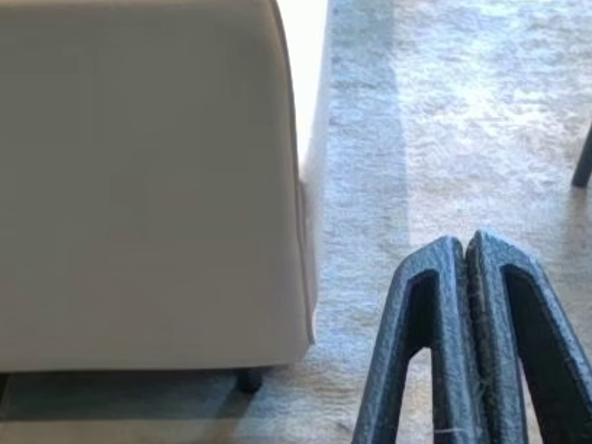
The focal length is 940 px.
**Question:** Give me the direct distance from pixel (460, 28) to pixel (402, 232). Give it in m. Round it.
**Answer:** It's about 0.54 meters.

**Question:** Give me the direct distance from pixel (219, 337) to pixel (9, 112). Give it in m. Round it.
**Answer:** It's about 0.36 meters.

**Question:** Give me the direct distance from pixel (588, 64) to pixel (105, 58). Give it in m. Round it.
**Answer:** It's about 1.13 meters.

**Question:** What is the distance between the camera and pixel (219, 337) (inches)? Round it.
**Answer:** Its depth is about 43 inches.

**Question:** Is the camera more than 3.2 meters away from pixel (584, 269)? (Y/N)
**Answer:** N

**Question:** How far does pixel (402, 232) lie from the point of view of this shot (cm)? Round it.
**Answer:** It's 146 centimeters away.

